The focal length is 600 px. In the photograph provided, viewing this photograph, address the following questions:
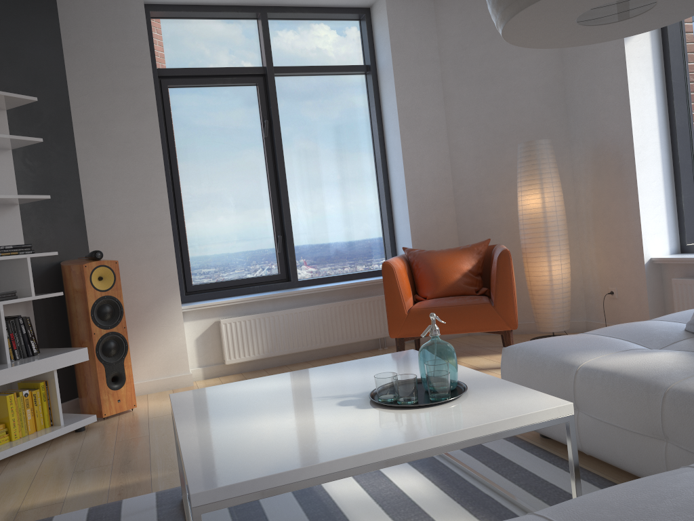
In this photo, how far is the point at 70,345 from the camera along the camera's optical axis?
4122 mm

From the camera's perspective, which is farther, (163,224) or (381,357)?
(163,224)

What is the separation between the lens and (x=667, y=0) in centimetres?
140

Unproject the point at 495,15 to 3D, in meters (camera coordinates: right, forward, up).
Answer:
(0.37, 1.48, 0.60)

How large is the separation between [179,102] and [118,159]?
87 cm

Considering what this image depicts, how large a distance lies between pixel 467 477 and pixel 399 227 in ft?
10.6

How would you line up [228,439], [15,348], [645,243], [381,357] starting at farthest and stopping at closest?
1. [645,243]
2. [15,348]
3. [381,357]
4. [228,439]

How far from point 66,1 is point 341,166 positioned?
8.13 ft

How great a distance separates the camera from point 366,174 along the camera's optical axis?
551cm

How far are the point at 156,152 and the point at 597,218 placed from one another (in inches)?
133

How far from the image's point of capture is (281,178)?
5125 millimetres

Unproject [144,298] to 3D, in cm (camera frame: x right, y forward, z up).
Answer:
(-150, 445, -28)

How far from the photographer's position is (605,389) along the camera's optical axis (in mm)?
2149

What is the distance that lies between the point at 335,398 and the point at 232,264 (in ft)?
10.5

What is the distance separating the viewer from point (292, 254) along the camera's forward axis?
516 cm

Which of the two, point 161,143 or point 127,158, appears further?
point 161,143

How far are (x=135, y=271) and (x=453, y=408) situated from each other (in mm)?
3230

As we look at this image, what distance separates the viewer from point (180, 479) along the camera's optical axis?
2426 millimetres

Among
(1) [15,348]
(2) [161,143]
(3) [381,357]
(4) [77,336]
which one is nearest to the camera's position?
(3) [381,357]

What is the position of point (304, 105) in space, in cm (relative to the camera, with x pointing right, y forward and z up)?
(-37, 532, 137)

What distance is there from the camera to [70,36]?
428 centimetres

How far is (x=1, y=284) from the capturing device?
3656 mm

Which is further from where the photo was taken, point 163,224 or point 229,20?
point 229,20
